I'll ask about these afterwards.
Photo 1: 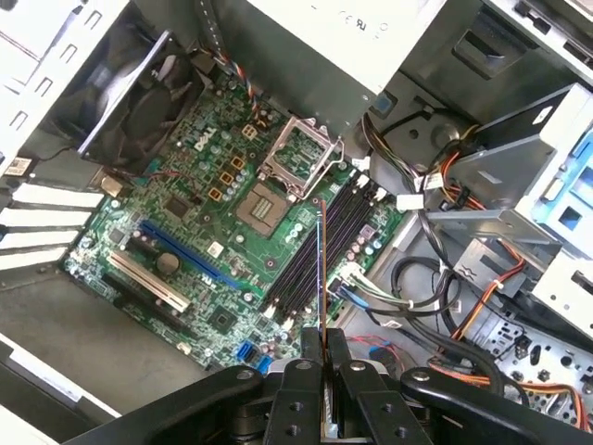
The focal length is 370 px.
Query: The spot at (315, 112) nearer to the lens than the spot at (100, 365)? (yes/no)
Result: no
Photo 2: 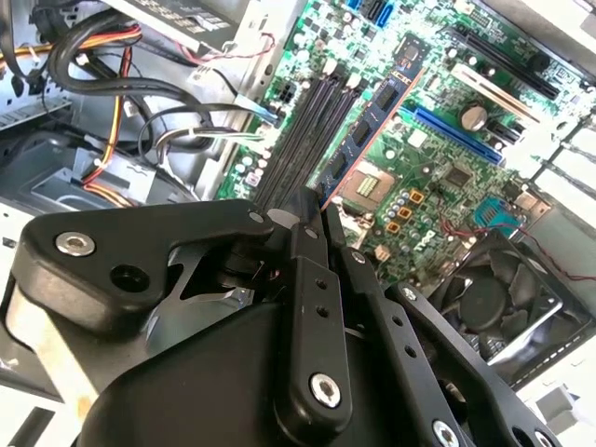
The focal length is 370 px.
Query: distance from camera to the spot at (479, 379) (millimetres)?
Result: 91 mm
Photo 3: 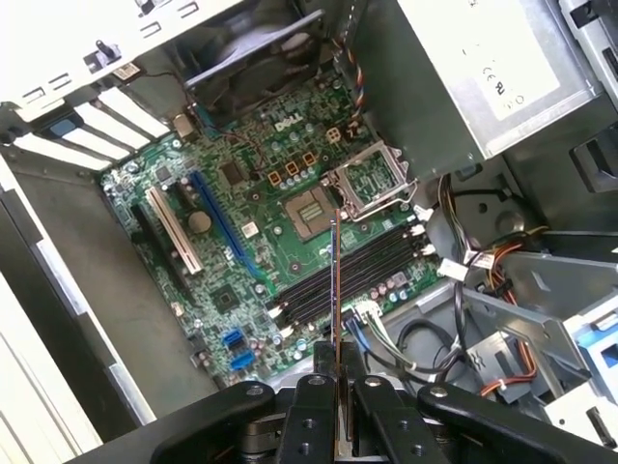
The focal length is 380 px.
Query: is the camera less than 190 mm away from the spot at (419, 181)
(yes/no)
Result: no
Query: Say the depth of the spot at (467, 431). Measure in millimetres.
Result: 100 mm
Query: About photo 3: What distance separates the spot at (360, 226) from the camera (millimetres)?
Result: 362 mm
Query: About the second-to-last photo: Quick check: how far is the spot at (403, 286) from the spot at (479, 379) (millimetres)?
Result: 34 mm
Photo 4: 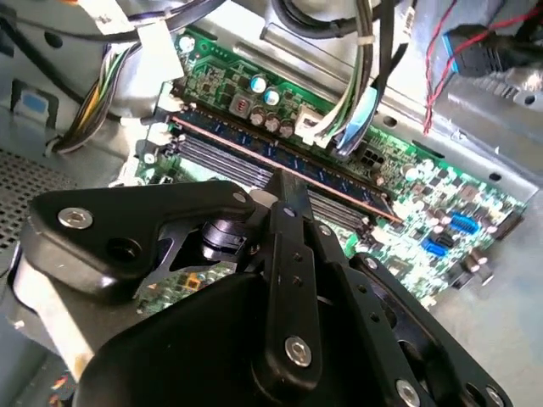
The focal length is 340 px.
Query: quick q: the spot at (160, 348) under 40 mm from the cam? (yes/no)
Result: no
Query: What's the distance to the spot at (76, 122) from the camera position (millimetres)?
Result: 192 mm
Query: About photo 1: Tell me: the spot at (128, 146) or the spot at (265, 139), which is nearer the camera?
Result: the spot at (128, 146)
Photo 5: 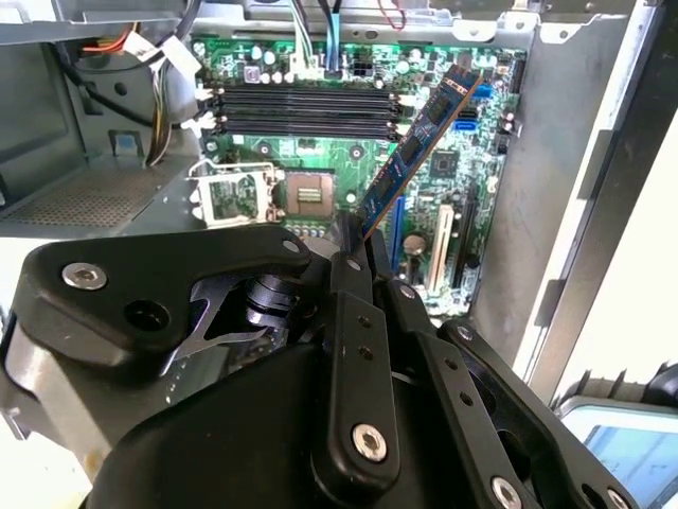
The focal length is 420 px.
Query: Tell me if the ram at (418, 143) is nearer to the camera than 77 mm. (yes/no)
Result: no
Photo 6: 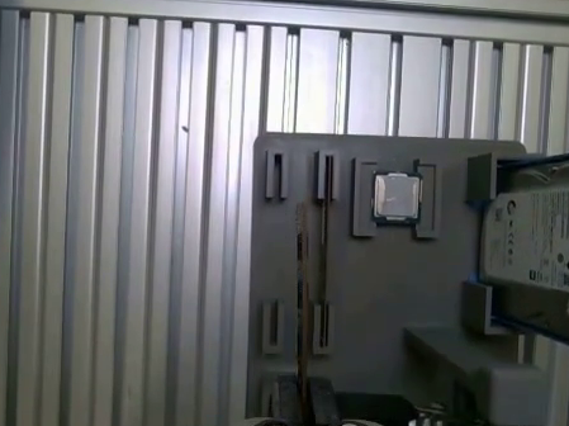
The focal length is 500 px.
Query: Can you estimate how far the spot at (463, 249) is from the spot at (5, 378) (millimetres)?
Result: 357 mm
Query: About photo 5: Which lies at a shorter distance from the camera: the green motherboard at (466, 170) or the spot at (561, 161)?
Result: the spot at (561, 161)
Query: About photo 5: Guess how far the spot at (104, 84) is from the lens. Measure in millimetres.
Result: 330 mm
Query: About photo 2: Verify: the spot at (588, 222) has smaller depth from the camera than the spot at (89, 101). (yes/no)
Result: yes
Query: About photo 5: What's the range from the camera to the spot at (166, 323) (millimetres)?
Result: 74 mm
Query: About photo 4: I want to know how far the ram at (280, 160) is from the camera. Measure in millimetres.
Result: 178 mm
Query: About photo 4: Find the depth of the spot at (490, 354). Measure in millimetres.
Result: 208 mm
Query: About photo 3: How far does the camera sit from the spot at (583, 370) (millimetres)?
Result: 228 mm
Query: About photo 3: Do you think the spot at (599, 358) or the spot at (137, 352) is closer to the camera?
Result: the spot at (599, 358)
